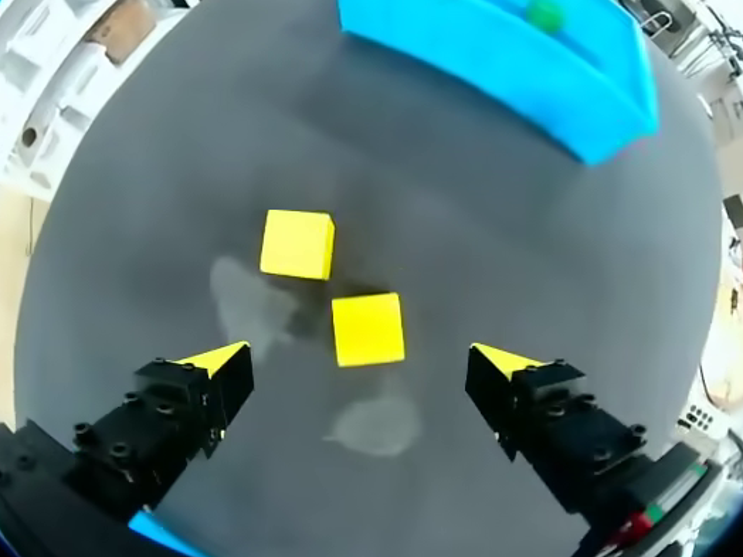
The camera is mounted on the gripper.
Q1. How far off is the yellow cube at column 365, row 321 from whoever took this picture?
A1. I'd estimate 0.129 m.

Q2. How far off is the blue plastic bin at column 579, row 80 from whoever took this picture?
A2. I'd estimate 0.117 m.

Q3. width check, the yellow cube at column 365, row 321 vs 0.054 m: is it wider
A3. no

